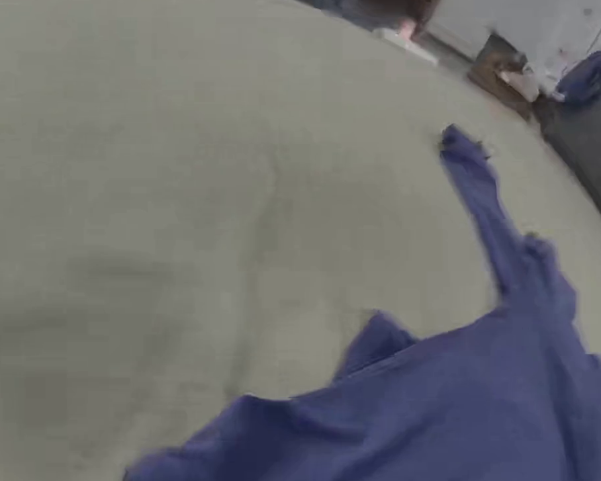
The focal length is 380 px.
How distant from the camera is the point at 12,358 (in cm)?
14.3

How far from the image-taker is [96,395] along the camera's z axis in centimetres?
15.3

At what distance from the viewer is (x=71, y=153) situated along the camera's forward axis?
256 millimetres

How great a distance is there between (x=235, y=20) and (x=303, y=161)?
0.48 metres

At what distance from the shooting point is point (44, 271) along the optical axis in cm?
18.3

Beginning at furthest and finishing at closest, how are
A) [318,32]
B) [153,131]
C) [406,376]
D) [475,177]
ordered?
[318,32]
[475,177]
[153,131]
[406,376]

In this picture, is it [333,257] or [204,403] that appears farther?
[333,257]

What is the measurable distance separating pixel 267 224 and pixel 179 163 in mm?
89

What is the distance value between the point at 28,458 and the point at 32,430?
14mm

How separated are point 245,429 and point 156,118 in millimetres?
286

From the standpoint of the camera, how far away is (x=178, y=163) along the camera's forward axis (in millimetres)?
295

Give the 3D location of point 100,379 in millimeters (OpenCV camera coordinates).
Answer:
(-98, 68, 159)

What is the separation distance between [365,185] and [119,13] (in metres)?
0.50

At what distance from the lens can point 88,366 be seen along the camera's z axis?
0.16m

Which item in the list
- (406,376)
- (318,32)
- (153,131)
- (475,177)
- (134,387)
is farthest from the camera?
(318,32)

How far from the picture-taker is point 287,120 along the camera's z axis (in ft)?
1.39

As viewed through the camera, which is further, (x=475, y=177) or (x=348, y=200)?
(x=475, y=177)

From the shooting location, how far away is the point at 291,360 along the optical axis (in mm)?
217

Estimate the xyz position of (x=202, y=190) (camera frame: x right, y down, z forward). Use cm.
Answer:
(-7.3, -4.0, 28.4)

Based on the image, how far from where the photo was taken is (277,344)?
8.68 inches

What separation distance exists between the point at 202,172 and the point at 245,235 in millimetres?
72

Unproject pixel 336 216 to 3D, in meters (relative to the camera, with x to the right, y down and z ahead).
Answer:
(0.032, -0.021, 0.333)

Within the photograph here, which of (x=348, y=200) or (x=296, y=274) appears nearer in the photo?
(x=296, y=274)
